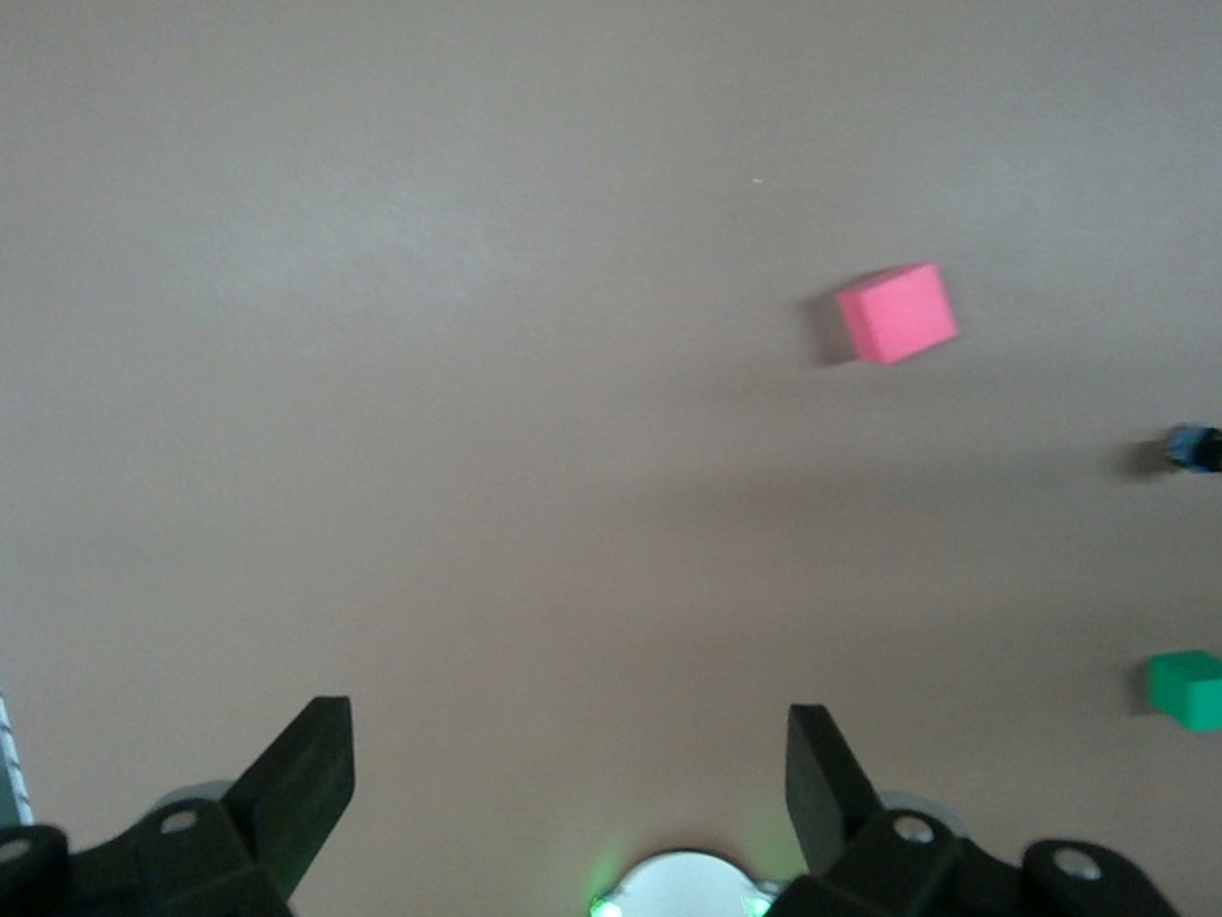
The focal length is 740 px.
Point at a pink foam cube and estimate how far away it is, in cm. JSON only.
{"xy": [898, 314], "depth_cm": 56.4}
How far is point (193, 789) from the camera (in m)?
0.703
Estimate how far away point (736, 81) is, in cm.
58.1
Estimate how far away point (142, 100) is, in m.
0.583
